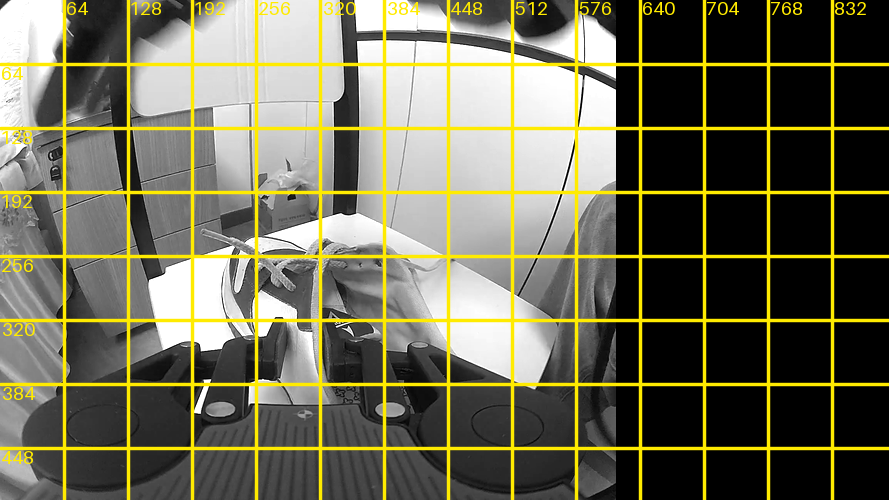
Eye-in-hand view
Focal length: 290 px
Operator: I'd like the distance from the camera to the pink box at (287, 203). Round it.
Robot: about 85 centimetres
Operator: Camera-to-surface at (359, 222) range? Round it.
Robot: about 45 centimetres
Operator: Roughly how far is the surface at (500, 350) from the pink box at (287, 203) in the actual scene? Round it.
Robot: about 72 centimetres
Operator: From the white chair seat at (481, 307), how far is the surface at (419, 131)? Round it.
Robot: about 42 centimetres
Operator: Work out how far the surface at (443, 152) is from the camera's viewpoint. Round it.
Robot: about 51 centimetres
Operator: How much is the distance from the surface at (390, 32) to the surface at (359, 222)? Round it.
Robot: about 46 centimetres
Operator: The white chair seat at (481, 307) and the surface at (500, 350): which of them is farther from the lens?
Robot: the white chair seat at (481, 307)
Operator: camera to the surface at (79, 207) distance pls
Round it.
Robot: about 46 centimetres
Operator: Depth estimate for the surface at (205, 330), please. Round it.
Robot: about 25 centimetres
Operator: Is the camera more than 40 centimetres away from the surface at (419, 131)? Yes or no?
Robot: yes
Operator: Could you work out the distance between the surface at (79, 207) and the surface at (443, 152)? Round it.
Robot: about 76 centimetres
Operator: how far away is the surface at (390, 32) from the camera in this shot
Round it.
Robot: about 47 centimetres
